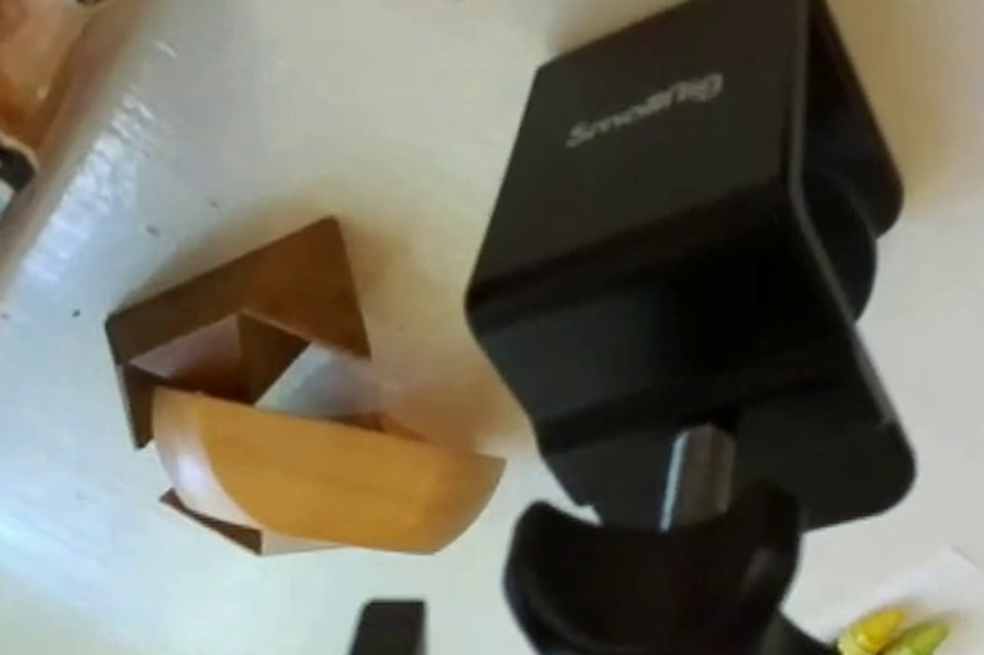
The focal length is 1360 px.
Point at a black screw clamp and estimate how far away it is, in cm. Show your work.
Pixel: (696, 208)
Opposite edges: (499, 372), (865, 355)
Size in pixels = √((865 − 499)² + (372 − 355)²) = 366 px
Actual size ≈ 4.8 cm
Distance = focal length × actual size ÷ size in pixels = 1360 × 4.8 ÷ 366 = 17.8 cm
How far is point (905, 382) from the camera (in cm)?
26.5
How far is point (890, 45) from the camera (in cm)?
21.6
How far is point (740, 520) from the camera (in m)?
0.149
